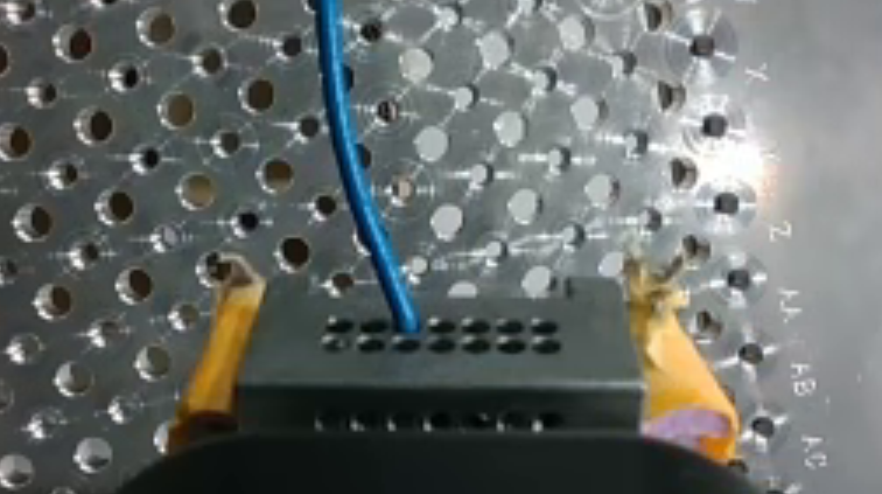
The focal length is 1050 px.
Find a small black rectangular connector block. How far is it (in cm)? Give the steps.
Pixel: (516, 362)
Edges: (246, 353), (635, 353)
Span in the image = 635 - 246 = 389 px
Real span: about 4.1 cm
Depth = focal length * real span / span in the image = 1050 * 4.1 / 389 = 11.1 cm
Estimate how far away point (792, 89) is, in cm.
28.1
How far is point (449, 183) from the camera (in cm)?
27.9
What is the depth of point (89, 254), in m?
0.278
